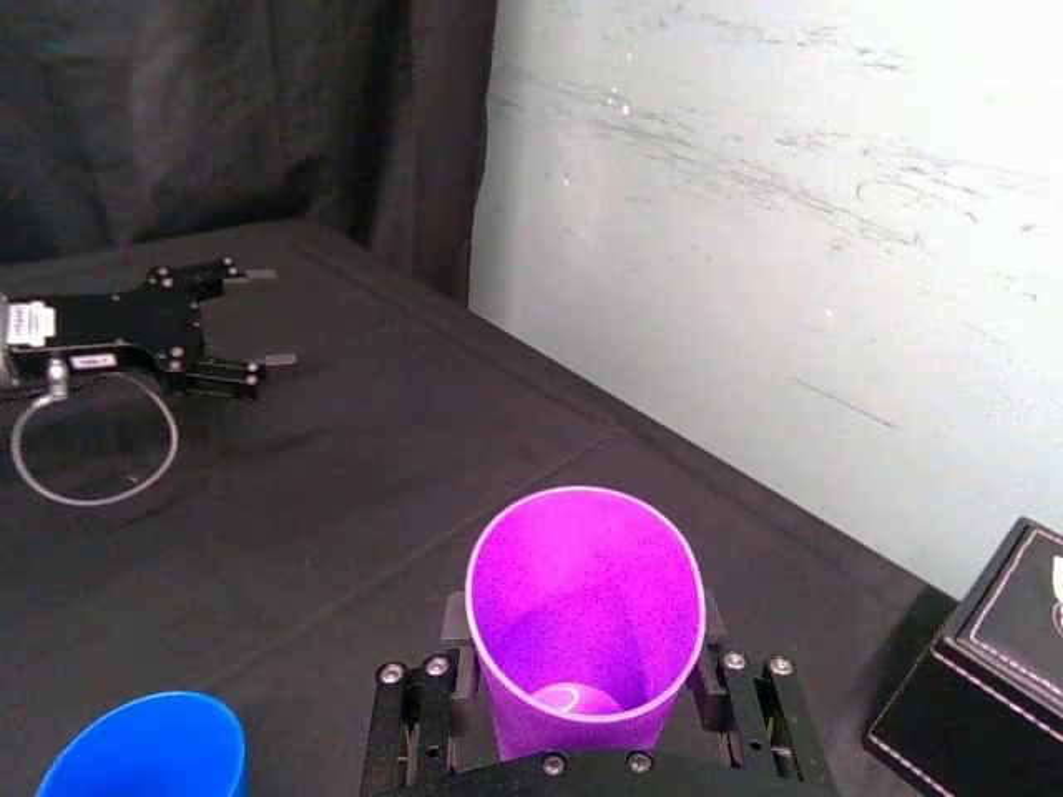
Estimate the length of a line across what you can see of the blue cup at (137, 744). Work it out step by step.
True span ≈ 6.0 cm
Edge pixels: (68, 744), (244, 744)
Apparent span = 244 − 68 = 176 px
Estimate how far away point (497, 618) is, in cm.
18.1
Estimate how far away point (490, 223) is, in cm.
104.6
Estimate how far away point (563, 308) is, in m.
0.988
